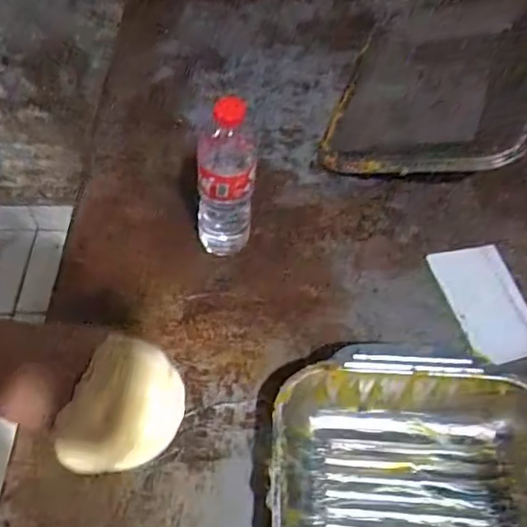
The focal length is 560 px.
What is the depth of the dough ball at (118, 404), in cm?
34.8
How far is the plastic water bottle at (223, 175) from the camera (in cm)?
65.1
